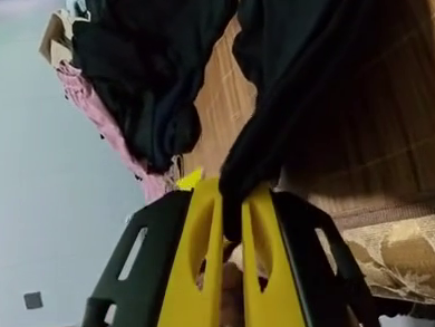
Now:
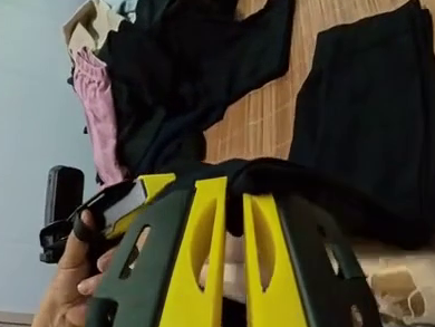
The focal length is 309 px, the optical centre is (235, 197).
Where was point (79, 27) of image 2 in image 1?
[54, 43]
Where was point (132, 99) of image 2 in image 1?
[115, 94]
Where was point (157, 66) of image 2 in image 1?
[122, 53]
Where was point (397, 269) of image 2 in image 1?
[411, 236]
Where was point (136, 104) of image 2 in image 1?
[122, 97]
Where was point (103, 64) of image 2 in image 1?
[78, 71]
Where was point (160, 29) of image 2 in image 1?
[110, 15]
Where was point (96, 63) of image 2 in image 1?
[73, 72]
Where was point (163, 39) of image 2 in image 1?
[117, 24]
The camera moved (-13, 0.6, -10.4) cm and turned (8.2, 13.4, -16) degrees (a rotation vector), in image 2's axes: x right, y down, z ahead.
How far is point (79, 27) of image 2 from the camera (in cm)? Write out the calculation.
Match in image 1: (54, 43)
Lens distortion: too large to triangulate
Depth ~ 95.3 cm
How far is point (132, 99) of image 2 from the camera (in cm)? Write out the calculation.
Match in image 1: (115, 94)
Lens distortion: too large to triangulate
Depth ~ 84.3 cm
